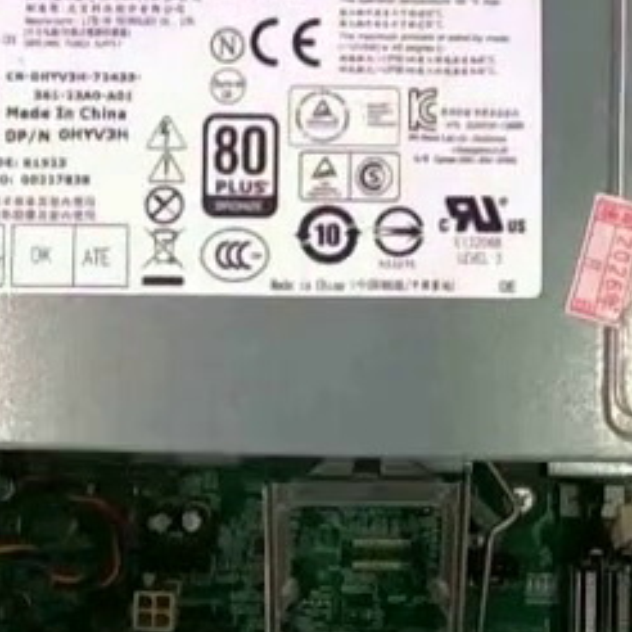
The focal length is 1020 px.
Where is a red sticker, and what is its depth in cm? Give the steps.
Location: (605, 276)
Endpoints: (593, 318), (625, 202)
Size in the image = √((625 - 593)² + (318 - 202)²) = 120 px
True size ≈ 1.4 cm
Depth = focal length · true size / size in the image = 1020 · 1.4 / 120 = 11.9 cm
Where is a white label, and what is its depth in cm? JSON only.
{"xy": [127, 116], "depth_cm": 11.9}
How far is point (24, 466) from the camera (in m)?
0.260
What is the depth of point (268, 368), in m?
0.119
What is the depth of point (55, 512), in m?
0.260
